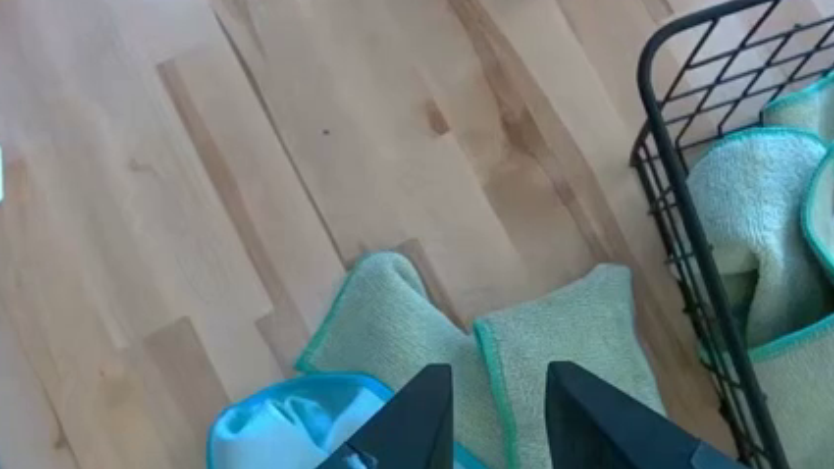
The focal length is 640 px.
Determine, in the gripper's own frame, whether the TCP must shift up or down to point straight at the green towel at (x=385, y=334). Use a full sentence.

For pointing at the green towel at (x=385, y=334), the required vertical shift in the gripper's own frame is down.

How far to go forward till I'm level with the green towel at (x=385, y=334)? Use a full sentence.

Ignoring sideways offset, the green towel at (x=385, y=334) is ahead of the fingertips along the gripper's axis by 192 millimeters.

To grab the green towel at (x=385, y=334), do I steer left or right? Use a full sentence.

From the hand's current position, the green towel at (x=385, y=334) is to the left.

